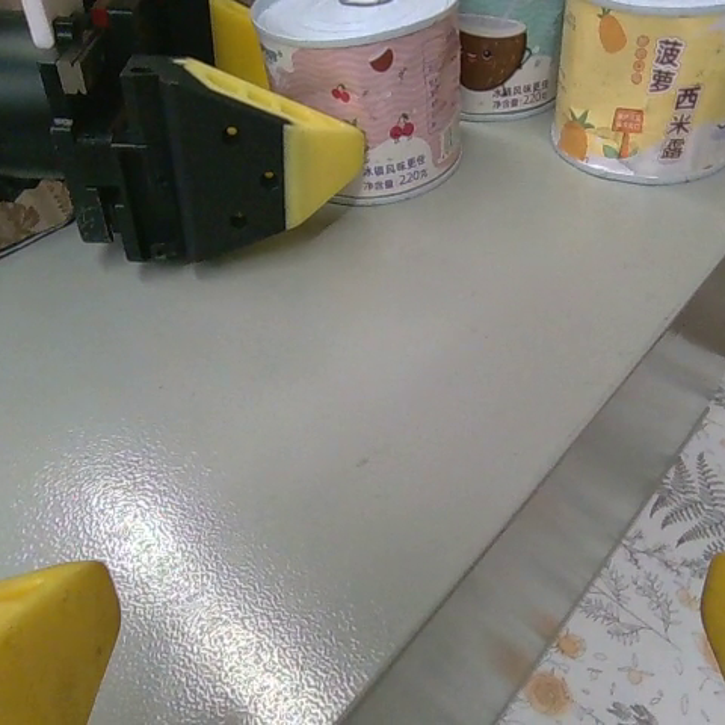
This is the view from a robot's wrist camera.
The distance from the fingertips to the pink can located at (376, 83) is 165 millimeters.
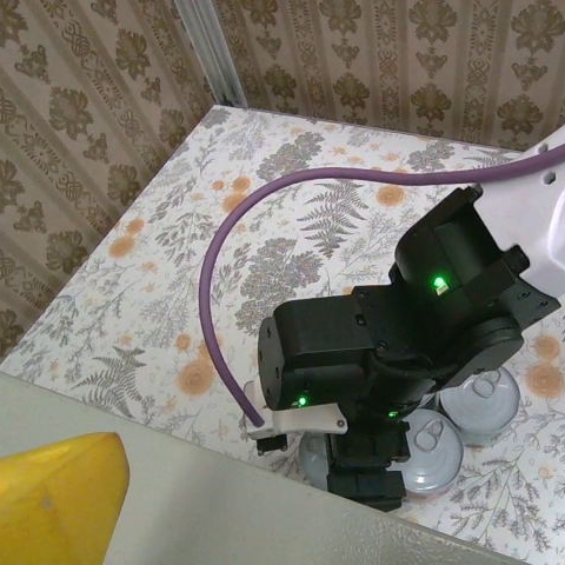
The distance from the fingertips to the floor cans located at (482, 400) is 372 millimeters.
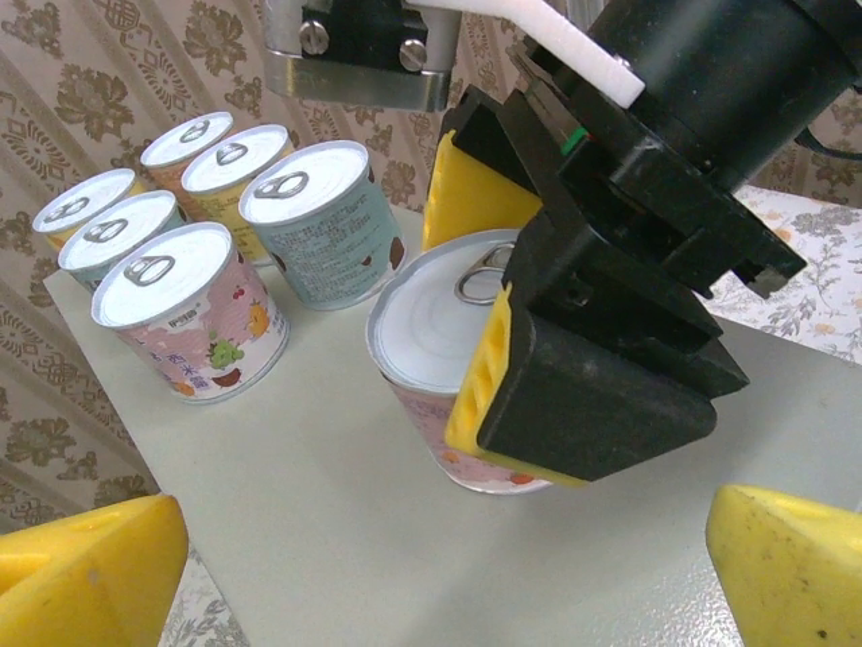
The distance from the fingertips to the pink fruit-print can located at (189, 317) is 187 millimeters.
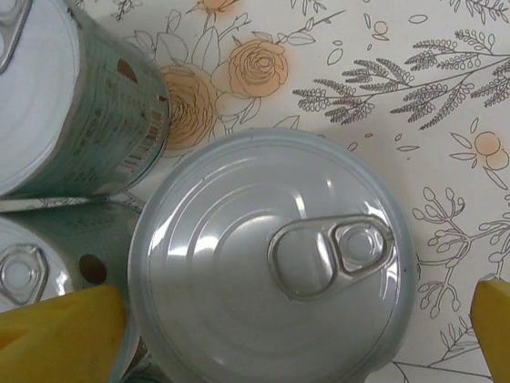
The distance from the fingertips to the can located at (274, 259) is 14 millimeters.
